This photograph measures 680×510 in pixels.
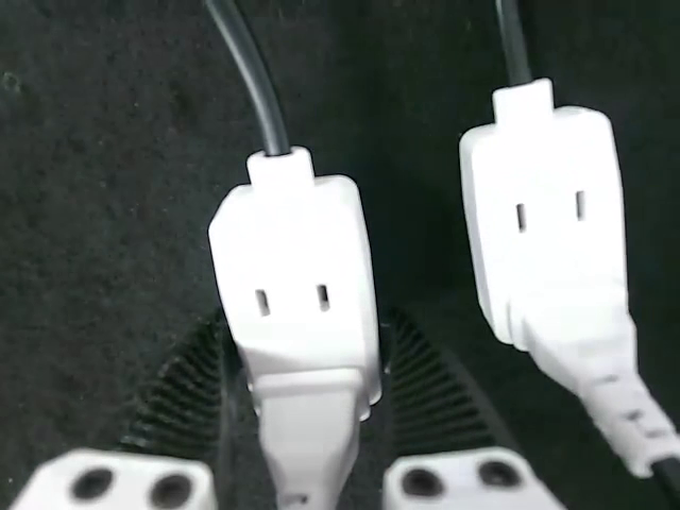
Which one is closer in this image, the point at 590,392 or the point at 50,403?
the point at 590,392

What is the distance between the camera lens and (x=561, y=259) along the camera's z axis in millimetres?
104

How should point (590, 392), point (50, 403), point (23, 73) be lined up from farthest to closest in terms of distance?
1. point (50, 403)
2. point (23, 73)
3. point (590, 392)

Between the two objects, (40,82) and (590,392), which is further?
(40,82)

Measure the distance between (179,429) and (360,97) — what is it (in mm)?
83

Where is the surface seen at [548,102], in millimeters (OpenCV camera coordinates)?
(44, -30, 100)

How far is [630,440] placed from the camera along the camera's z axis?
0.08m

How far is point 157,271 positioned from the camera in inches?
5.10

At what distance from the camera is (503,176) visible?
10.2 centimetres

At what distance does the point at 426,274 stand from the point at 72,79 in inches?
3.98

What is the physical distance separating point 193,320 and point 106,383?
1.41 inches

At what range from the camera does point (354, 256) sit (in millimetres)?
97

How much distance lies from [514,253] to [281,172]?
5.3 cm

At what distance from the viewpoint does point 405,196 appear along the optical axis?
0.411ft

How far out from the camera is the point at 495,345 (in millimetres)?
136

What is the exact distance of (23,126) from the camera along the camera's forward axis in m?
0.12

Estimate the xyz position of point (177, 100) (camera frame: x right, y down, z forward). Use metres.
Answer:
(-0.038, -0.036, 0.119)

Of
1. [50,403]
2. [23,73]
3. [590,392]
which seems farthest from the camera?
[50,403]

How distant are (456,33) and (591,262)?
0.196ft

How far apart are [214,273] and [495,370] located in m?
0.08

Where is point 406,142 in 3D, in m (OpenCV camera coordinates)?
(0.018, -0.026, 0.121)

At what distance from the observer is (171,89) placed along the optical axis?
0.12 m

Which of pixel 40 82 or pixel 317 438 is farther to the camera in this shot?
pixel 40 82
